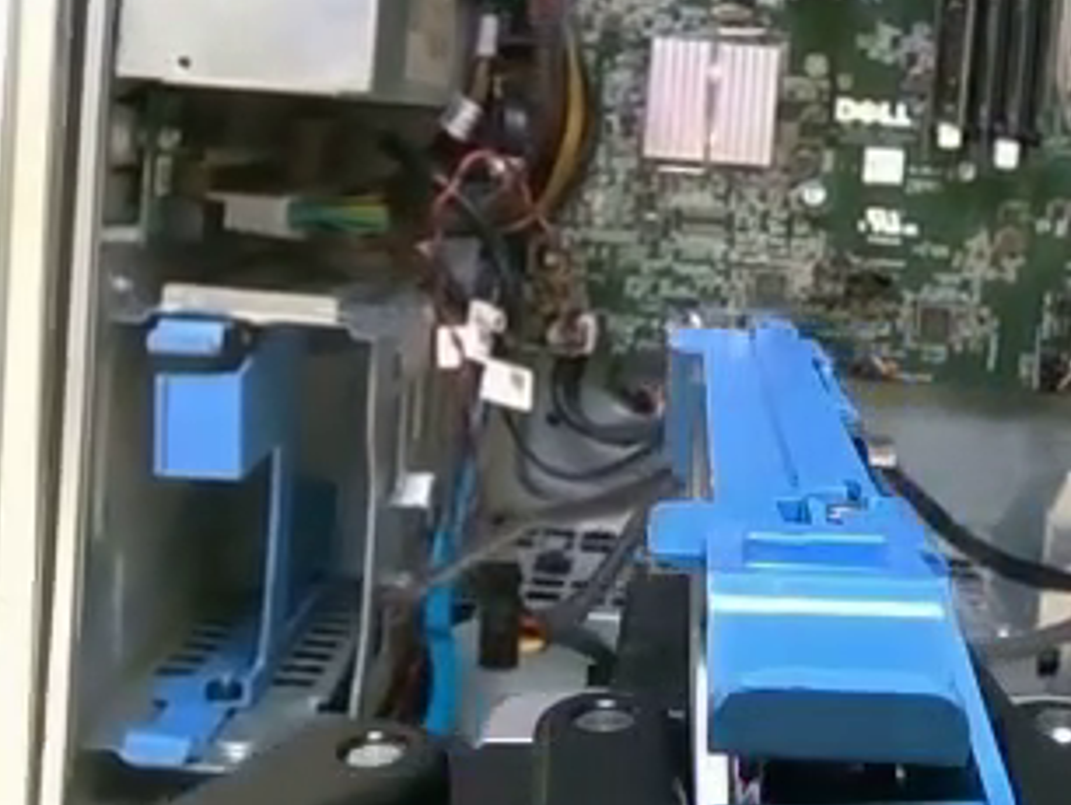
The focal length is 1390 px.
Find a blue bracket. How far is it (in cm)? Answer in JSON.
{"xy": [838, 663], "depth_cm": 10.5}
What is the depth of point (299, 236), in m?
0.413
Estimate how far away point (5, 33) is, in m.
0.512
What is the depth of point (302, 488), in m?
0.414
